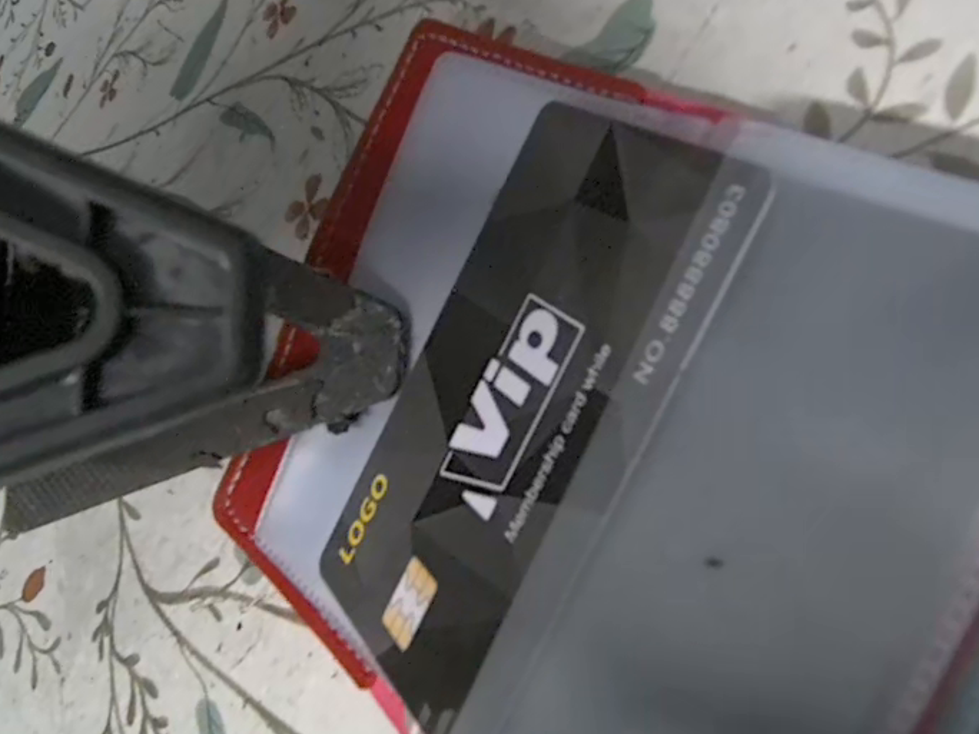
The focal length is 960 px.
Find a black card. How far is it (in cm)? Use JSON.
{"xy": [619, 225], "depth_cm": 13.4}
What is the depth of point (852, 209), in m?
0.107
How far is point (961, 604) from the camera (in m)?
0.089
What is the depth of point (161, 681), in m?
0.199
